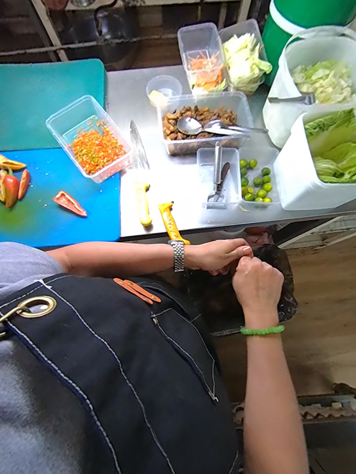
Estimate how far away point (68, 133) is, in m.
0.569
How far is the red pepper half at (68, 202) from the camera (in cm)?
57.6
